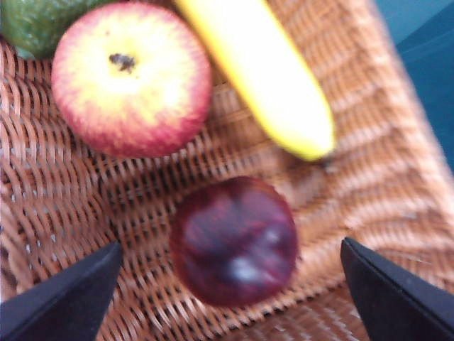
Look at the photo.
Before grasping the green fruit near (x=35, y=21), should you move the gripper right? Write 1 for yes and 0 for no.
0
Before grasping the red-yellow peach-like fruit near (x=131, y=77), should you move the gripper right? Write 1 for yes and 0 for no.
0
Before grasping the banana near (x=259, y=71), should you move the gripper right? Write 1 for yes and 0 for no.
1
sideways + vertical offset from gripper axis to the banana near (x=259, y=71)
right 1.2 cm, up 6.1 cm
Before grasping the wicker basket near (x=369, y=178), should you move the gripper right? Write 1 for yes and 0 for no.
1
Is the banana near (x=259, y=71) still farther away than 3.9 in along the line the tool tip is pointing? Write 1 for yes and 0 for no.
0
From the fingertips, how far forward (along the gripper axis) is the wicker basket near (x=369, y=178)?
roughly 5.3 cm
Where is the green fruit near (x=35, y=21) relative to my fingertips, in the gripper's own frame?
left 9.2 cm, up 8.3 cm, forward 6.0 cm
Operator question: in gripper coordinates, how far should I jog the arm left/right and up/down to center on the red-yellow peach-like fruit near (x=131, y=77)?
left 4.0 cm, up 6.1 cm
